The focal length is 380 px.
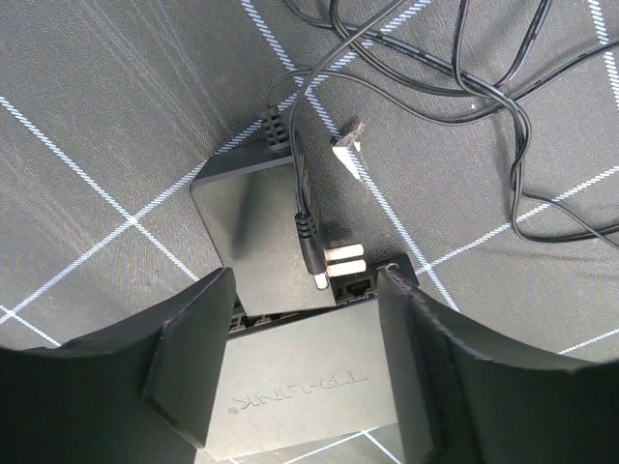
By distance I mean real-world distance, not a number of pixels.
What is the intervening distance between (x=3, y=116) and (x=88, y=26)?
0.056m

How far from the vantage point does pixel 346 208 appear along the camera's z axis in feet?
0.590

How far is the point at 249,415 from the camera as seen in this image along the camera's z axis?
221 millimetres

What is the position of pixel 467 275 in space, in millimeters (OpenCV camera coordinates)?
(83, 23, 200)

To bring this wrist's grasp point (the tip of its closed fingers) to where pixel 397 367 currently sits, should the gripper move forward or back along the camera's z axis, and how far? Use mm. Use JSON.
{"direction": "back", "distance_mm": 30}

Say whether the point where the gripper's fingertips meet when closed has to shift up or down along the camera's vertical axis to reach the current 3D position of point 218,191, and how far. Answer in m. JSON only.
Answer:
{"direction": "up", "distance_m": 0.033}

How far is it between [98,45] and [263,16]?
65 millimetres

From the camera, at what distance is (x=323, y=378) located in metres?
0.205

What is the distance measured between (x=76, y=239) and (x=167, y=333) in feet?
0.449

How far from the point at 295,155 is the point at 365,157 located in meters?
0.042

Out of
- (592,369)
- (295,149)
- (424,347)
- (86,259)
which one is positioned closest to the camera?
(592,369)

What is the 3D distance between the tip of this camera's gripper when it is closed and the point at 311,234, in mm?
17

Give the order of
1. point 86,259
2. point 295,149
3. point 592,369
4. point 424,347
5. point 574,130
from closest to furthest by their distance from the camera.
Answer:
1. point 592,369
2. point 424,347
3. point 295,149
4. point 574,130
5. point 86,259

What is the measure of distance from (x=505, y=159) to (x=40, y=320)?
0.261 m

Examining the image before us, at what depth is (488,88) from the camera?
0.151 meters

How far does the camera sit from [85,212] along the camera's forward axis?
0.591 feet

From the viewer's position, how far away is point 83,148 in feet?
0.538

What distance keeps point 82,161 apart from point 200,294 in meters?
0.104

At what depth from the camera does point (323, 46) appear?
14.4 centimetres

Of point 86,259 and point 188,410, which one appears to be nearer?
point 188,410

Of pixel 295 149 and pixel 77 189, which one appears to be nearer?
pixel 295 149

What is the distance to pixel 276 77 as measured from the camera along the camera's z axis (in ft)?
0.491

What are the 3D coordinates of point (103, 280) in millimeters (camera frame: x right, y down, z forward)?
(-111, 26, 202)

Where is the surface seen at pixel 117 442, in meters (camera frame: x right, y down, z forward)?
(-0.035, 0.038, 0.067)

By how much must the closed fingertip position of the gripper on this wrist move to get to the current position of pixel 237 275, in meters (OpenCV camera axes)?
(-0.029, 0.001, 0.014)

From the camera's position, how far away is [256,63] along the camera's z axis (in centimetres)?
14.7
